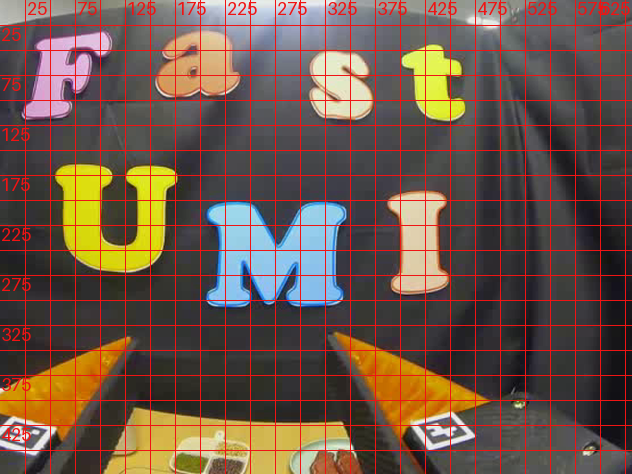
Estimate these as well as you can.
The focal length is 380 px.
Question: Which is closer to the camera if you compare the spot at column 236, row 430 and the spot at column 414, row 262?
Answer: spot at column 236, row 430

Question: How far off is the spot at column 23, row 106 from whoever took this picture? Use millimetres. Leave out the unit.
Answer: 732

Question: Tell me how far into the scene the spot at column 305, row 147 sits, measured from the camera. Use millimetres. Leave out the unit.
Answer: 941

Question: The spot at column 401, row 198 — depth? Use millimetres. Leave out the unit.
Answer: 985

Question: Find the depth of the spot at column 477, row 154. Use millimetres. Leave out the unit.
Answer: 1026

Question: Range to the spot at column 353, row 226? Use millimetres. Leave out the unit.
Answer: 964

